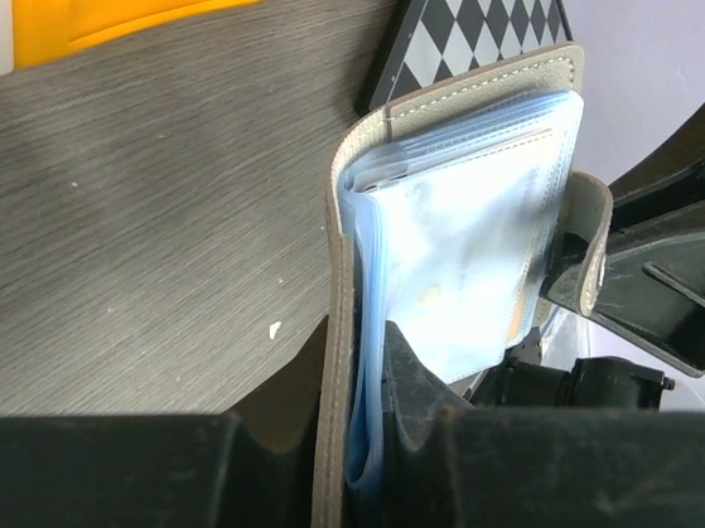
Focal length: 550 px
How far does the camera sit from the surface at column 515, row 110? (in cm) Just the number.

13.5

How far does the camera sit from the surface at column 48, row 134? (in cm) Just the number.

20.4

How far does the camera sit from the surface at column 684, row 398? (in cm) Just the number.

47.8

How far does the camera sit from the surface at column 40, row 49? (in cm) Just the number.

16.5

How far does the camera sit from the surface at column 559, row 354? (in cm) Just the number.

70.2

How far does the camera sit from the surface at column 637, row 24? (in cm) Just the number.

59.1

